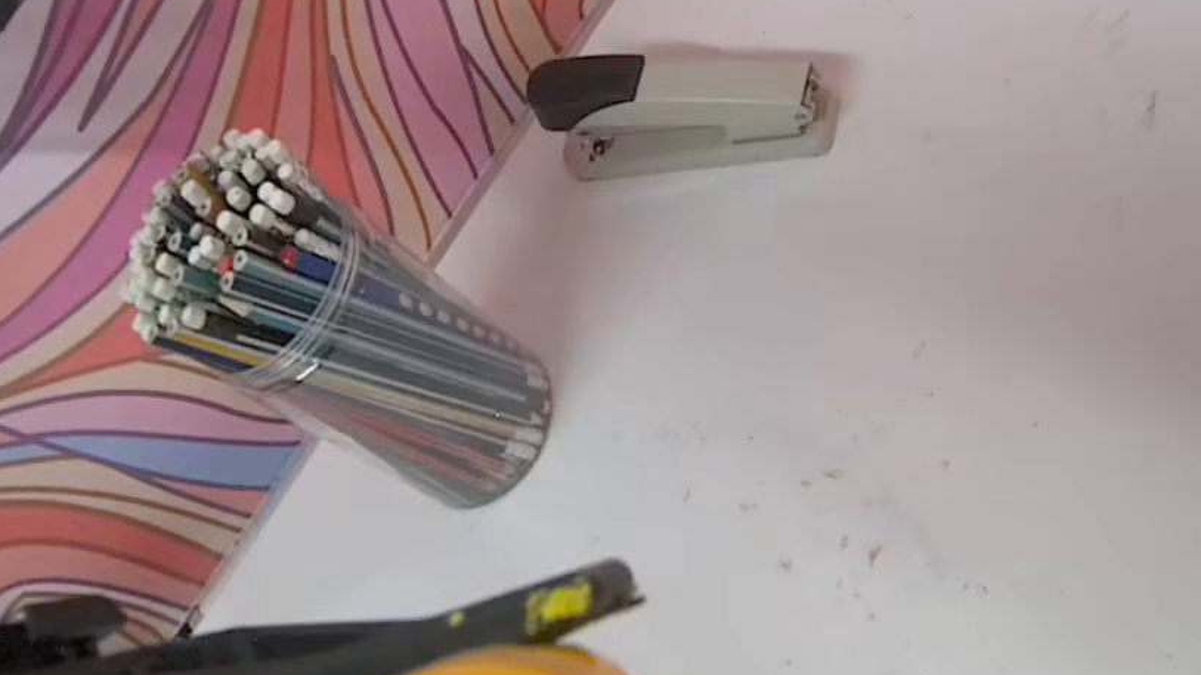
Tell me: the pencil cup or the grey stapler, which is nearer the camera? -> pencil cup
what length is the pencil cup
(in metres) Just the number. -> 0.198
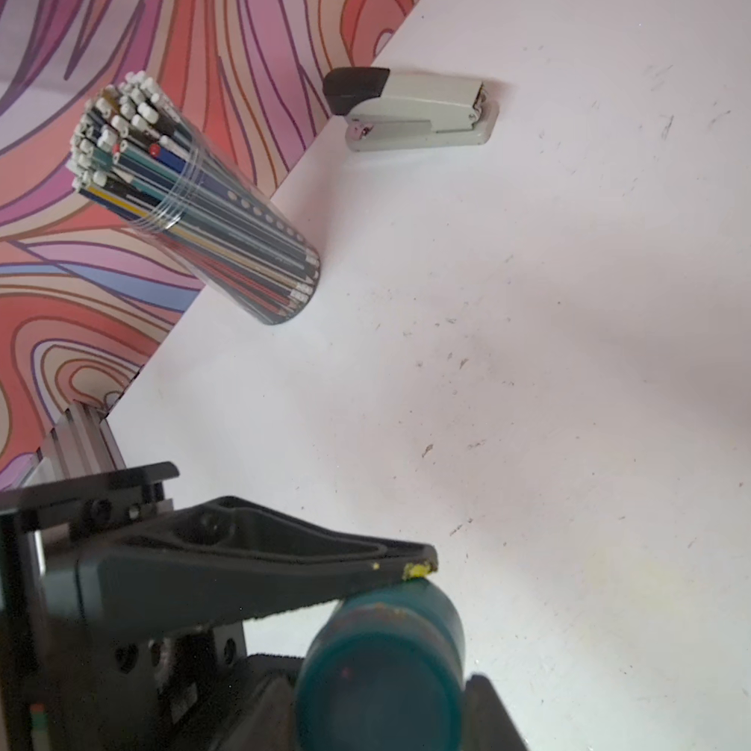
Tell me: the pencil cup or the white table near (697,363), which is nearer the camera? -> white table
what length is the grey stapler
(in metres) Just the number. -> 0.146
